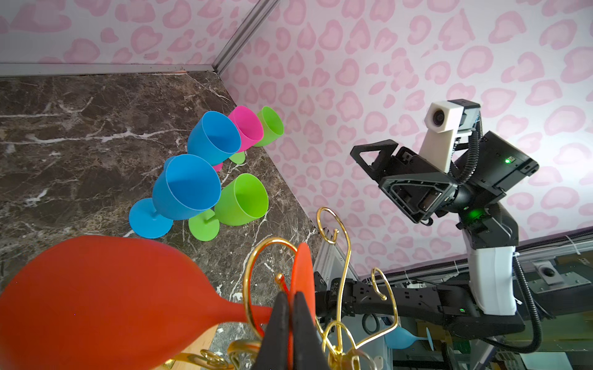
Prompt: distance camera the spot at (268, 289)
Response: About 21.2 inches.

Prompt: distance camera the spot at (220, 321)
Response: About 4.7 inches.

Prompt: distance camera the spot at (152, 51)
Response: About 20.2 inches.

